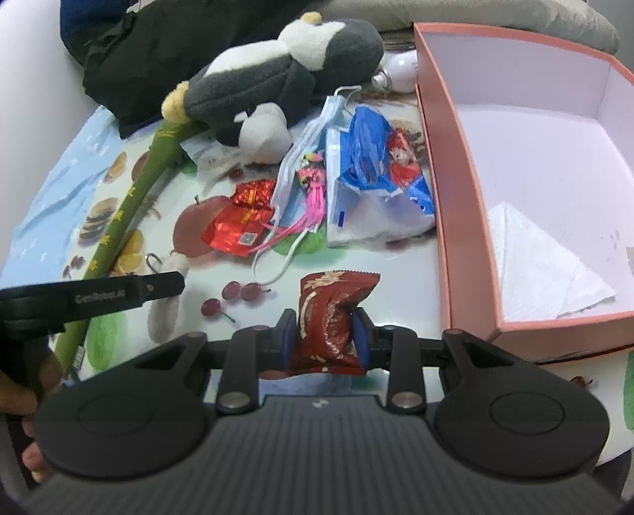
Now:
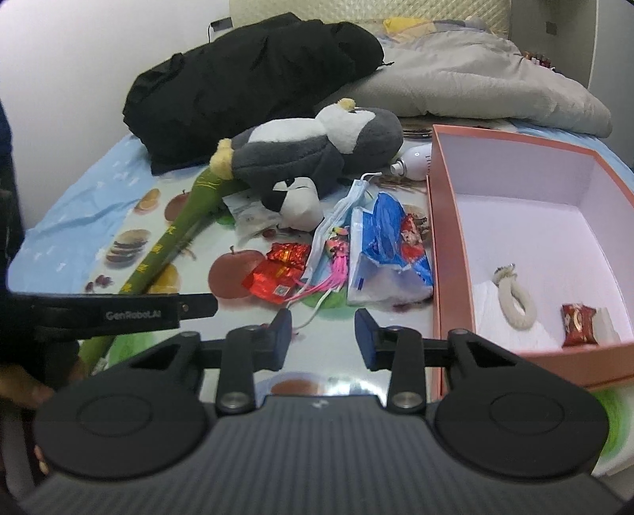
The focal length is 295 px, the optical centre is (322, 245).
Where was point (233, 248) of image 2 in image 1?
[197, 198]
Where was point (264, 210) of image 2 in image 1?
[225, 147]
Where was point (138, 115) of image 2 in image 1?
[97, 82]
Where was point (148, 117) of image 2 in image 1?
[107, 82]
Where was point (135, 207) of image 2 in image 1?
[105, 176]
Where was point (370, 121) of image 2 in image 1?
[339, 31]
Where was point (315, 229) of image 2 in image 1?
[282, 159]
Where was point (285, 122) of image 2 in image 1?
[242, 48]
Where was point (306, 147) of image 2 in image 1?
[266, 69]
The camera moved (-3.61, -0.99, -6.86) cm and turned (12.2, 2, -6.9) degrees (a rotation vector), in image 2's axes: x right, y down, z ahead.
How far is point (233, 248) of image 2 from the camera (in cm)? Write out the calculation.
Same point in image 1: (197, 198)
Lens distortion: too large to triangulate
Estimated depth: about 41.5 cm
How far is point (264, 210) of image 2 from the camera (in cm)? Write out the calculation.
Same point in image 1: (225, 147)
Lens distortion: too large to triangulate
Estimated depth: about 42.2 cm
